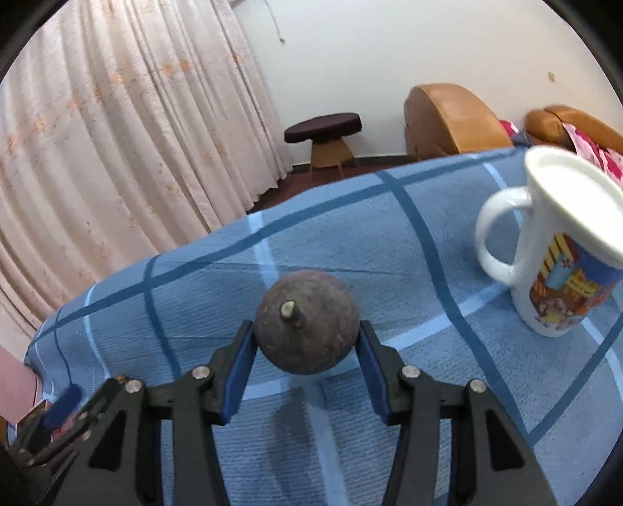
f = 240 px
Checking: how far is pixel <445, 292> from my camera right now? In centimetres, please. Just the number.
14.5
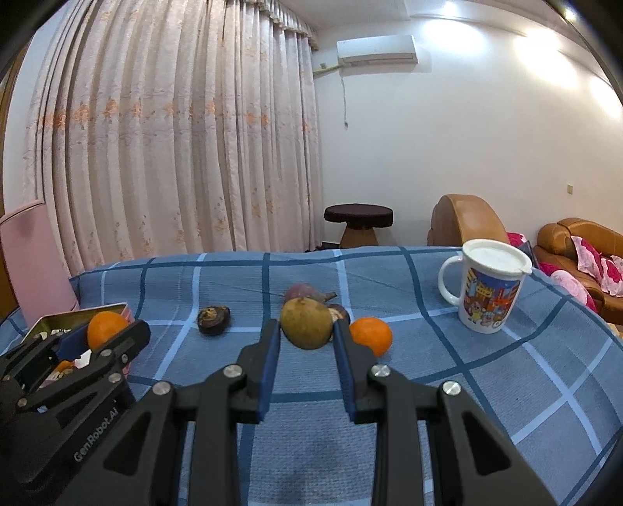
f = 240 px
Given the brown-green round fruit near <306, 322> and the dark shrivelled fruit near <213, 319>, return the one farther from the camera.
dark shrivelled fruit
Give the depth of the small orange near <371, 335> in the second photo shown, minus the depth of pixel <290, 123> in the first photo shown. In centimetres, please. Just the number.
-181.6
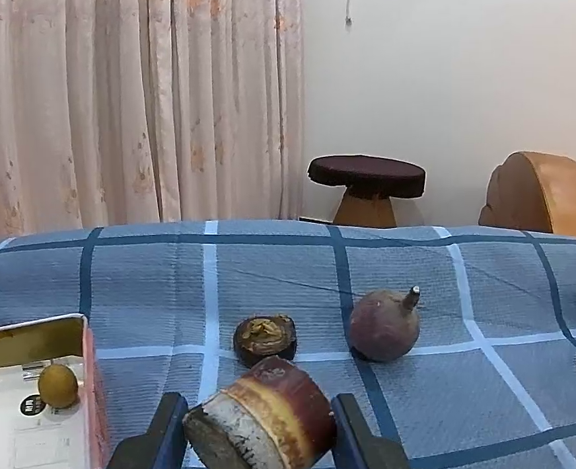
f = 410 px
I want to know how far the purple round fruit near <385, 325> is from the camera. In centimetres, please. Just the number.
25.5
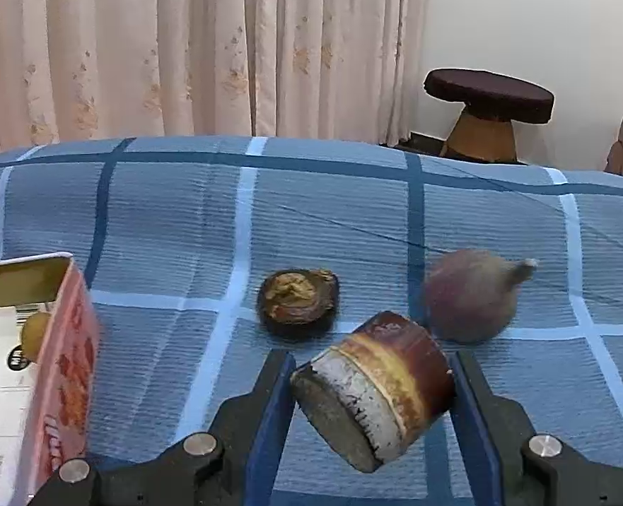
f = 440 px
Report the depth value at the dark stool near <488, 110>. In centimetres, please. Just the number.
174.8
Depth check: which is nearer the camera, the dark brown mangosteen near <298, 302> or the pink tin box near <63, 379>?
pink tin box
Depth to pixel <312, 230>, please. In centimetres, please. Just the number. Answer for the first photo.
15.8
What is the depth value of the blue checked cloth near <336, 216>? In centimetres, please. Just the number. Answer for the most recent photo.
26.0
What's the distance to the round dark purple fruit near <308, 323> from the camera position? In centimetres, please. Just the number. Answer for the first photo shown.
9.1
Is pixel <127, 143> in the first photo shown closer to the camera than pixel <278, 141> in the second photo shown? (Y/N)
Y
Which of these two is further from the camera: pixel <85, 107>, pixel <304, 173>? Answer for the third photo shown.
pixel <304, 173>
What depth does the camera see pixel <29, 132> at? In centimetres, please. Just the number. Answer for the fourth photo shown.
82.5
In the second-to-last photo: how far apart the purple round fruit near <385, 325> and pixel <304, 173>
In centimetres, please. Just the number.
243.4
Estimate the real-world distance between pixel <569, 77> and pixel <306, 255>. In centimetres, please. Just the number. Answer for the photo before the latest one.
247.9
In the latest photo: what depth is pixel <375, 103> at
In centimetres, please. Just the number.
206.3
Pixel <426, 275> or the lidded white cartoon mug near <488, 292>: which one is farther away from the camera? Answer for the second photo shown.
pixel <426, 275>
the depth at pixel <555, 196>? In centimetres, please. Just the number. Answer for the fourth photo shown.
25.4
